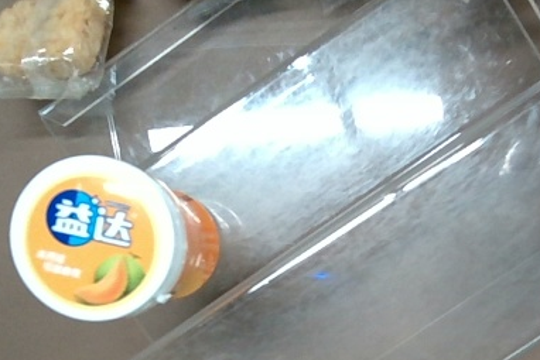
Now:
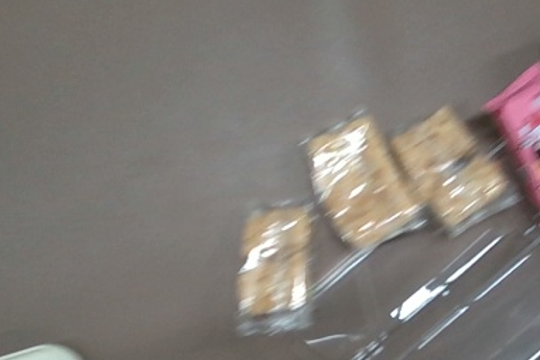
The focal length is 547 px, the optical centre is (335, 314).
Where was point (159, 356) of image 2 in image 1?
out of view
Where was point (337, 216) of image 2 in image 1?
out of view
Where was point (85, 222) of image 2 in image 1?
out of view
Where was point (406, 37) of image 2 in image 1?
out of view
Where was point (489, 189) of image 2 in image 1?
out of view
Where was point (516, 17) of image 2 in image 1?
out of view
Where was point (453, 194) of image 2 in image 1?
out of view
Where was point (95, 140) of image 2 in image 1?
out of view
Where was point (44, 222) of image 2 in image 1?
out of view
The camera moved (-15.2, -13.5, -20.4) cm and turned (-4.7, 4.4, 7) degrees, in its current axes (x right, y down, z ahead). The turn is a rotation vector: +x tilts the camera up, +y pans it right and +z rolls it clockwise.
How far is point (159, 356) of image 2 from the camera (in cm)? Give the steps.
Match in image 1: out of view, so can't triangulate
Estimated depth: about 52.1 cm
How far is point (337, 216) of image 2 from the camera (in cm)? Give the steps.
Match in image 1: out of view, so can't triangulate
Estimated depth: about 47.9 cm
